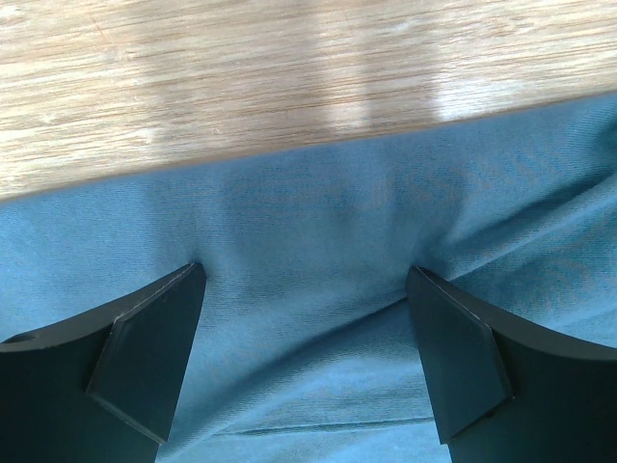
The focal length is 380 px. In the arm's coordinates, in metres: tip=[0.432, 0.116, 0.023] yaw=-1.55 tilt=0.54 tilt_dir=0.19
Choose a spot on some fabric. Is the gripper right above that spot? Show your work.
Fabric: pixel (307, 238)
Going straight down, the gripper lands at: (304, 271)
Offset right in the image ≈ 0.001 m
Offset up in the image ≈ 0.014 m
Image right, in the arm's axes = (cos(yaw), sin(yaw)) = (cos(-1.55), sin(-1.55)) = (0.021, -1.000)
Image up, in the arm's axes = (-sin(yaw), cos(yaw)) = (1.000, 0.021)
Move = offset right * image right + offset up * image up = 0.001 * (0.021, -1.000) + 0.014 * (1.000, 0.021) = (0.014, -0.001) m
Goal = tip + move = (0.432, 0.116) + (0.014, -0.001) = (0.446, 0.115) m
Distance to move = sqrt(0.014^2 + (-0.001)^2) = 0.014 m
Lined up (within 0.02 m)? 0.014 < 0.02, so yes
